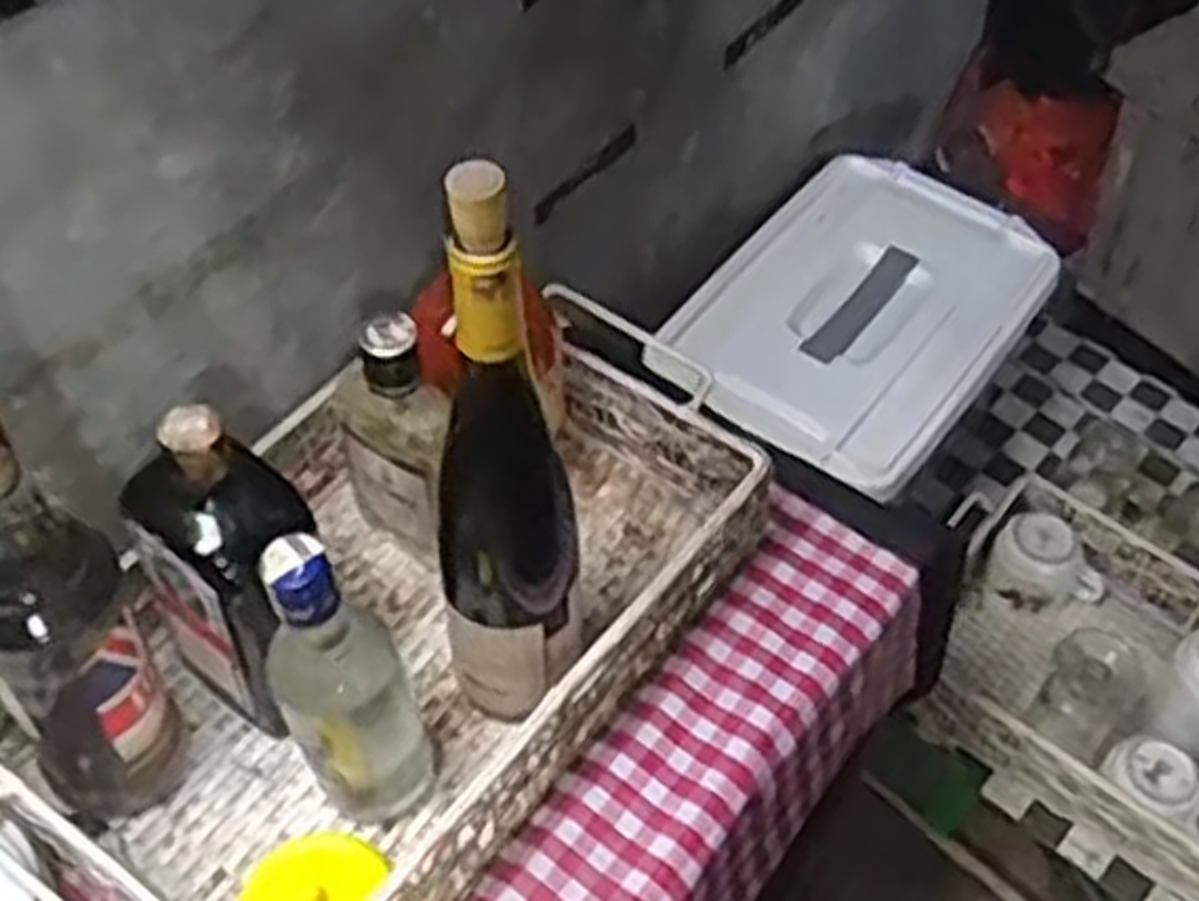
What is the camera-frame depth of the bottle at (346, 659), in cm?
70.1
